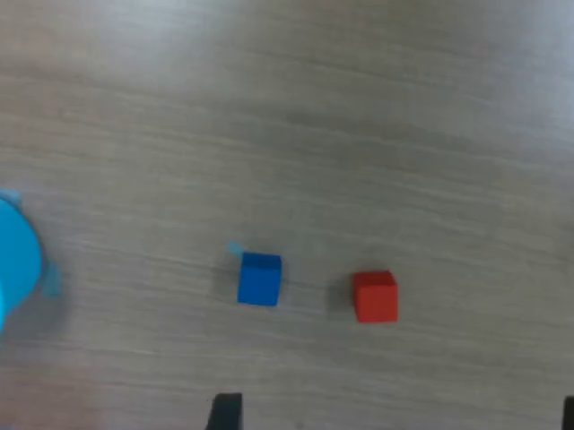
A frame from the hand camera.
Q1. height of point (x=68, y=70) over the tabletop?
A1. 0.000 m

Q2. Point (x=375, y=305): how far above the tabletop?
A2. 0.026 m

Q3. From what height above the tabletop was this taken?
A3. 0.347 m

